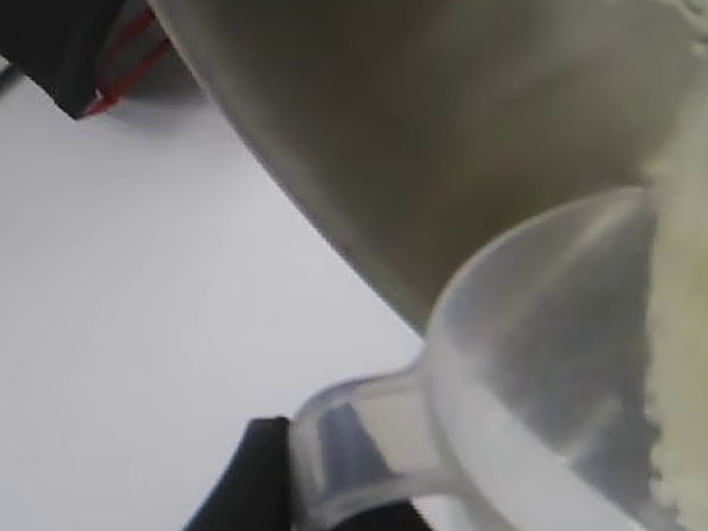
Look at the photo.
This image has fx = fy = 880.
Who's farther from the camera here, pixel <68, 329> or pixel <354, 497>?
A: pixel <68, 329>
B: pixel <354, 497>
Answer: A
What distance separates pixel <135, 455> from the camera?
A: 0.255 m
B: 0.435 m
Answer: B
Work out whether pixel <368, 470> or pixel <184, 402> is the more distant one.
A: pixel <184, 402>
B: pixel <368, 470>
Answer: A
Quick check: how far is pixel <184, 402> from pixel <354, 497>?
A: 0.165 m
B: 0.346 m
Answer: B
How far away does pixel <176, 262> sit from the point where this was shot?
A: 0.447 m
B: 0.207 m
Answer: A
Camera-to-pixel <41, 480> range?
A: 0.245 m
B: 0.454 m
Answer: B
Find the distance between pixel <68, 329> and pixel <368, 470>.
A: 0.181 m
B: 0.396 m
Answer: B
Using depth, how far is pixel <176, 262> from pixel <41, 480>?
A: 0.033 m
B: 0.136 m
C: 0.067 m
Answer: B
